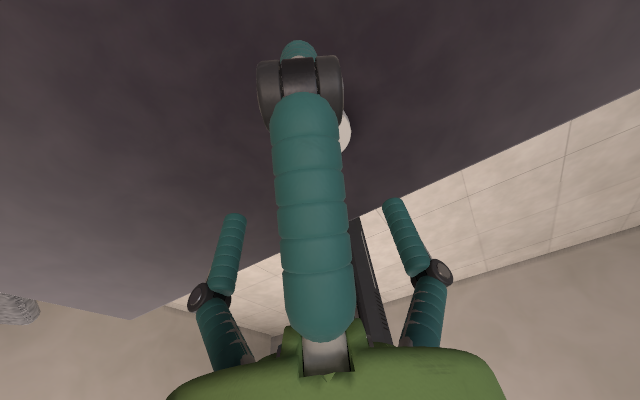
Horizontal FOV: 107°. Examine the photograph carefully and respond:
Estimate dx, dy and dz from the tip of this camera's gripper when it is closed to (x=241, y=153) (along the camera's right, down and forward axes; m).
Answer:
(-0.069, -0.031, 0.093)

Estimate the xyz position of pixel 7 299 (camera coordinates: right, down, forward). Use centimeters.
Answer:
(-99.6, 31.7, 75.9)

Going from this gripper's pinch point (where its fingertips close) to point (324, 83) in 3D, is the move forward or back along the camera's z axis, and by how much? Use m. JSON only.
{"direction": "back", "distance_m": 0.089}

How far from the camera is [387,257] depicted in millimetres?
1895

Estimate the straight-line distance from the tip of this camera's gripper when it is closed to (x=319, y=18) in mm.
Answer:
109

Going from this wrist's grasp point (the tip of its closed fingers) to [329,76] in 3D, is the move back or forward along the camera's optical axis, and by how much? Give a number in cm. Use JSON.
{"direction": "back", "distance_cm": 8.9}

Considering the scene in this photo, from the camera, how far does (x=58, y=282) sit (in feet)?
1.177

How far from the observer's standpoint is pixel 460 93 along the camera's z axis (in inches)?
7.93

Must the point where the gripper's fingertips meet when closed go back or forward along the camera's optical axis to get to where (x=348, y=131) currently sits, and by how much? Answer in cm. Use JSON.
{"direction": "forward", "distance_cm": 7.0}

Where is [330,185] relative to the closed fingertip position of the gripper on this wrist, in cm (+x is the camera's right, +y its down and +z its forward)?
(0.7, 1.1, -9.0)

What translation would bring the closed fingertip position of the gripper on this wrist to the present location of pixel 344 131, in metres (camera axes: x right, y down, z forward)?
(0.026, -0.045, 0.070)

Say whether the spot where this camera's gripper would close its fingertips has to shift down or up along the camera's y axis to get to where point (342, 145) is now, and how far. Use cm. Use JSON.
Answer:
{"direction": "up", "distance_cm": 3.5}

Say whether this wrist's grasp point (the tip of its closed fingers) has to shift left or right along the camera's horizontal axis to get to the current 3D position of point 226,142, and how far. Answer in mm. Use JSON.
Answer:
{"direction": "left", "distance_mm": 79}

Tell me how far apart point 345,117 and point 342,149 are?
30mm

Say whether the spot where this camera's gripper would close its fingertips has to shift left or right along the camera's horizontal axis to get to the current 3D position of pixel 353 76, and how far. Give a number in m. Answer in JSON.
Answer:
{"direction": "right", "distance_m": 0.031}

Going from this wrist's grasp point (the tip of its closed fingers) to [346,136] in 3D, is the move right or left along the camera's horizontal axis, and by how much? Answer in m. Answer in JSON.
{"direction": "right", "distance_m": 0.028}

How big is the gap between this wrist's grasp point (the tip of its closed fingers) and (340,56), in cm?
10.2

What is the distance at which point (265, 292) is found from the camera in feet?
7.084
